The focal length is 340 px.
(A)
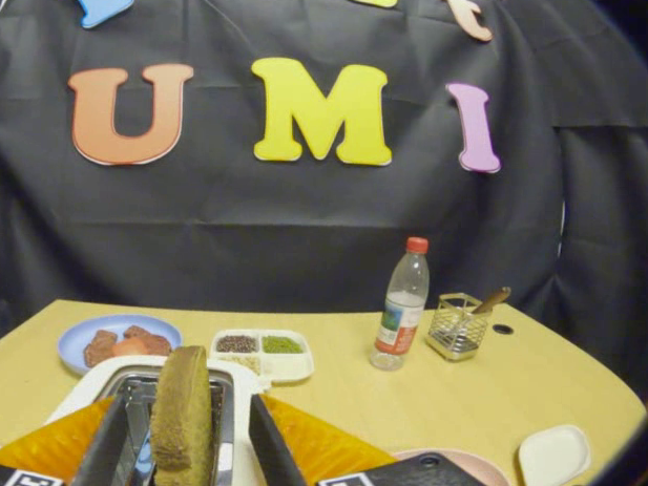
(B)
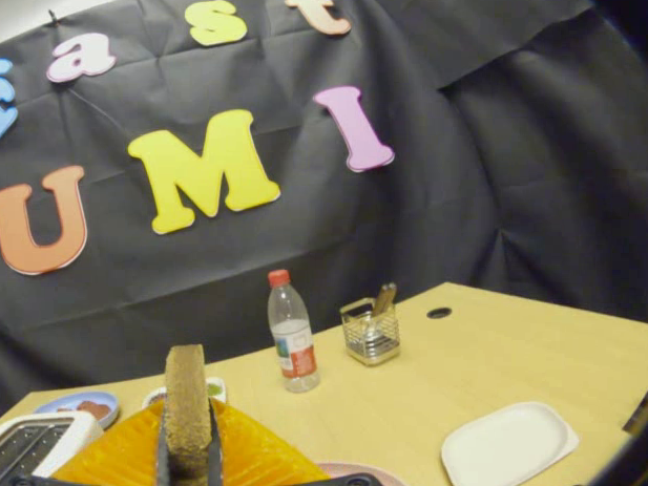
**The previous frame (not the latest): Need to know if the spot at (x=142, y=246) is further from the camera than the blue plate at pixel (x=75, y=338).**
Yes

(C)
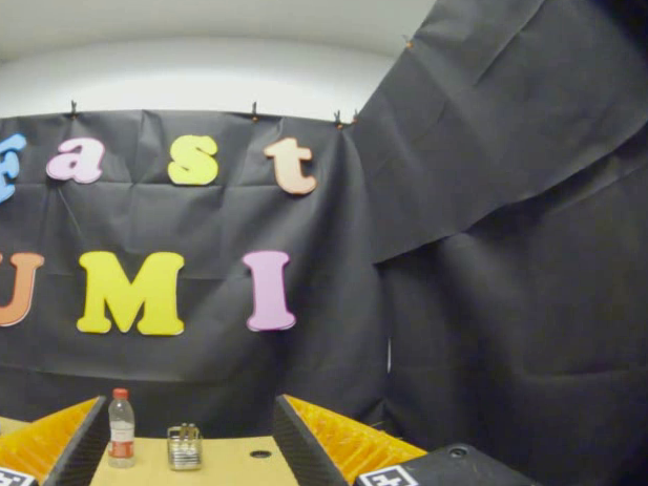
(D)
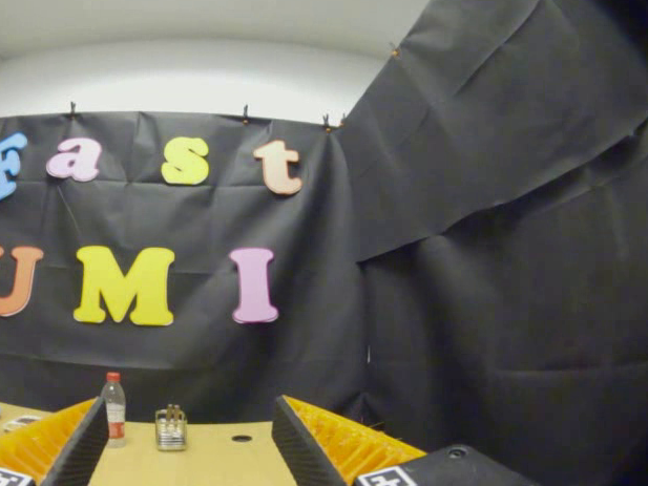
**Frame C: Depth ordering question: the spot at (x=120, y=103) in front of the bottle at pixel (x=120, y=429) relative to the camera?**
No

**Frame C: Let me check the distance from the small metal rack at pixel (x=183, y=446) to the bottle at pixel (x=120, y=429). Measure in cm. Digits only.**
15.0

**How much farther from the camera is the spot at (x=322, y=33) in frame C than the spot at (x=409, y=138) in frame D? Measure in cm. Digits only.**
104.3

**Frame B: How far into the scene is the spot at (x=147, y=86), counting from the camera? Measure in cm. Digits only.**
79.8

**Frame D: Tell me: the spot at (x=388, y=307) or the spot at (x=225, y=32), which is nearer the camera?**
spot at (x=388, y=307)

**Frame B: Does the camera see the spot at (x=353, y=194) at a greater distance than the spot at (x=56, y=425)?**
Yes

